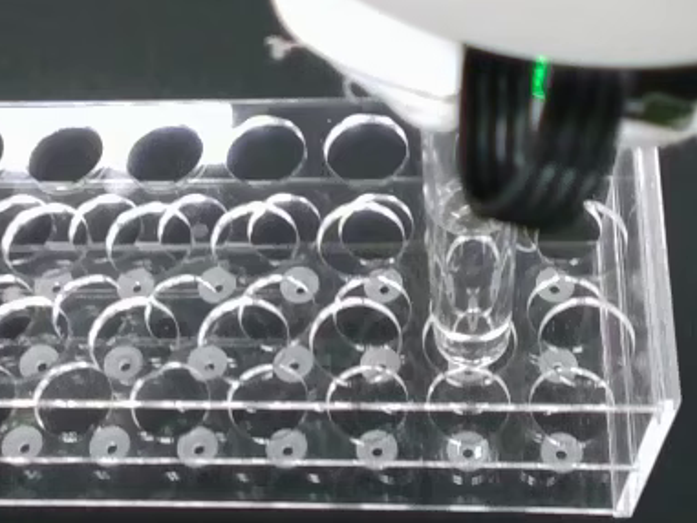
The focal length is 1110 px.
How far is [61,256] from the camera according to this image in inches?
12.61

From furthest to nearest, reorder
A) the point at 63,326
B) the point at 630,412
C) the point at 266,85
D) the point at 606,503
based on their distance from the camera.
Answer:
the point at 266,85 > the point at 63,326 > the point at 606,503 > the point at 630,412

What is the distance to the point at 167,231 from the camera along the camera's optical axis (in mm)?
324

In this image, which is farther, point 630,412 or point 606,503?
point 606,503

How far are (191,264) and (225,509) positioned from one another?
73 mm

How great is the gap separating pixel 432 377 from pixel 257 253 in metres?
0.063

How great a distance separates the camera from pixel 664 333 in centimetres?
22.8

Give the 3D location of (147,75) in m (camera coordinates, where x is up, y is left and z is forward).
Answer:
(0.060, 0.065, 0.364)

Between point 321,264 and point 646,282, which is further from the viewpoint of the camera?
point 321,264

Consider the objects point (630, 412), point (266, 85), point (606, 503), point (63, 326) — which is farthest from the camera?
point (266, 85)

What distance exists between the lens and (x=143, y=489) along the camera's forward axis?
0.292 meters

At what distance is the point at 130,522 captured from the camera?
28.8cm

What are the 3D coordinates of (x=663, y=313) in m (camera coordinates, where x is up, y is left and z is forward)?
(-0.011, -0.065, 0.231)

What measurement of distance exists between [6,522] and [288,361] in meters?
0.084

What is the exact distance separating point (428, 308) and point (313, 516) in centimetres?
6.5

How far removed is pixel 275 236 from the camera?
12.70 inches

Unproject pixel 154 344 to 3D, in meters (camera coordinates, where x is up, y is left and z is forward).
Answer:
(-0.023, 0.054, 0.309)

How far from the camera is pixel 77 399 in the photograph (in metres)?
0.303

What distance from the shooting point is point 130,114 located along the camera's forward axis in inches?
11.61

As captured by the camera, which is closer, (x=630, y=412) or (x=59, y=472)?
(x=630, y=412)

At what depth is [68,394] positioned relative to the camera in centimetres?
30.5

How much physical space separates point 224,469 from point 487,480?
6.9 centimetres

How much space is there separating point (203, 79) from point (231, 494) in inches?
5.52
